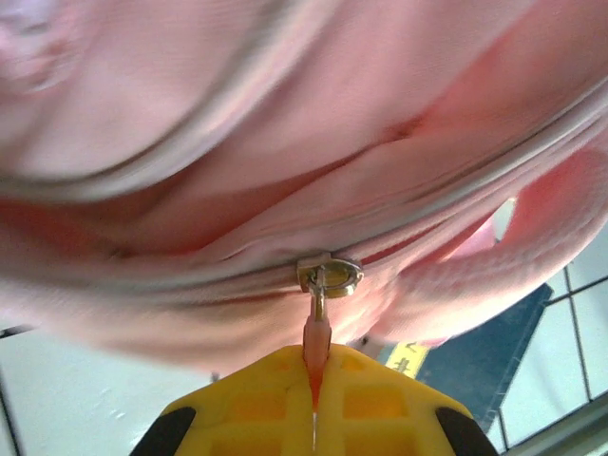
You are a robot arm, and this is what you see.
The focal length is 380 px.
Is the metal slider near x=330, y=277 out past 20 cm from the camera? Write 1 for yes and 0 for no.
0
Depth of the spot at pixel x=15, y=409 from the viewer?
18.7 cm.
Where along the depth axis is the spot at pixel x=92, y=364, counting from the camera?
19.8 cm.
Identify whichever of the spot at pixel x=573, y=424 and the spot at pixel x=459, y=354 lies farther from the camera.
The spot at pixel x=573, y=424.
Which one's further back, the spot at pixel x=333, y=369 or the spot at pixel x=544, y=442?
The spot at pixel x=544, y=442.
